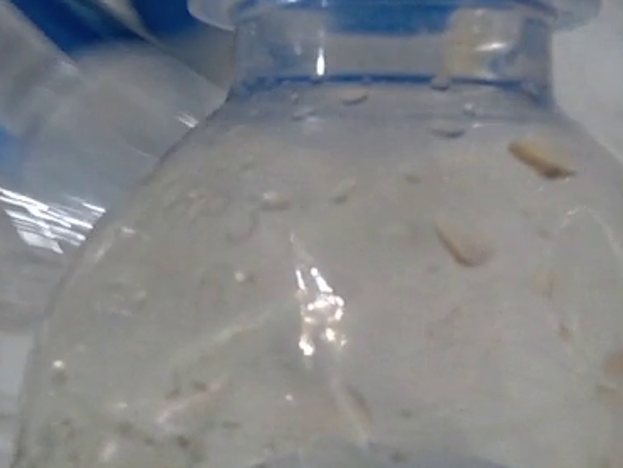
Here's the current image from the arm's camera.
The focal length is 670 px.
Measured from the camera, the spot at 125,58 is 6.9 inches away.
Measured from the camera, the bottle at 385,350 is 2.3 inches away.
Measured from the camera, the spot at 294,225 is 2.5 inches away.
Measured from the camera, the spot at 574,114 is 6.8 inches away.
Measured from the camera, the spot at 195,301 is 2.6 inches away.
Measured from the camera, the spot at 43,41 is 6.6 inches away.
